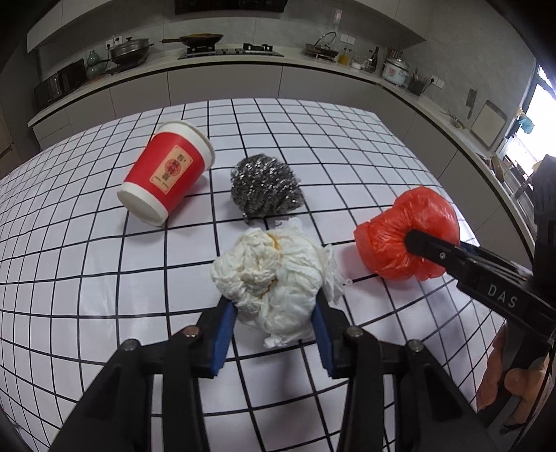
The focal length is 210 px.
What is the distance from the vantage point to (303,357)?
0.13 meters

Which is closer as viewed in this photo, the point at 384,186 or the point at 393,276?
the point at 393,276

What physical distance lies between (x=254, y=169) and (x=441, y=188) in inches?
14.09

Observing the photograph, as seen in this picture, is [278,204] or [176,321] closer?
[176,321]

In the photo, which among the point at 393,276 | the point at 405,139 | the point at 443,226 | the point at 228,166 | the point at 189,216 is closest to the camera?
the point at 443,226

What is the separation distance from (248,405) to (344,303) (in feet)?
0.35

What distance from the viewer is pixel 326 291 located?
0.11 meters

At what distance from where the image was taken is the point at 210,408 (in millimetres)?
103

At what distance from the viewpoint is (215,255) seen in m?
0.17

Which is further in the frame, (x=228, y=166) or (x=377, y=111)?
(x=377, y=111)

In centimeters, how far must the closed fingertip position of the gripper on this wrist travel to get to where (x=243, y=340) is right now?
4.1

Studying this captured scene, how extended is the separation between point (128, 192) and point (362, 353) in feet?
0.57

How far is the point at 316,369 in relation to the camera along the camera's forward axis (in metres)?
0.13

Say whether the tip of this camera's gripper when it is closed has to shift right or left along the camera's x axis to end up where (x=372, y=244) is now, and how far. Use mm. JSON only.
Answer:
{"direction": "right", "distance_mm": 77}

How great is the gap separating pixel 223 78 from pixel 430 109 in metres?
1.50

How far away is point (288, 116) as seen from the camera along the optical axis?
0.32m

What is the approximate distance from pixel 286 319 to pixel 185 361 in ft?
0.19

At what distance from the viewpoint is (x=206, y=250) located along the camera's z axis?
0.545 ft

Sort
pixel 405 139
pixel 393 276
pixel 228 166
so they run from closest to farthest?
pixel 393 276 < pixel 228 166 < pixel 405 139

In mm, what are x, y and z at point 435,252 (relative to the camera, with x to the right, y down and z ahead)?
(108, 10, 108)

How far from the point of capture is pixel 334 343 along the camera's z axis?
0.242 feet

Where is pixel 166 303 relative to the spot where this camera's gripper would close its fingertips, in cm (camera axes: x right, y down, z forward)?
(-7.7, 1.4, 0.8)

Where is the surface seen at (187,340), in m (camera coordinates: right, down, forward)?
(-0.033, 0.040, 0.072)

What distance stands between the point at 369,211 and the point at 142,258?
231mm

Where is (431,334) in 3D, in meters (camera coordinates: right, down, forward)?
(0.156, 0.094, 0.144)

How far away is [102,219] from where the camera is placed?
170 millimetres

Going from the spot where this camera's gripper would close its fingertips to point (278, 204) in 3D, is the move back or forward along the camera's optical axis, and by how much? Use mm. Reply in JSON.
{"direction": "forward", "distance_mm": 38}
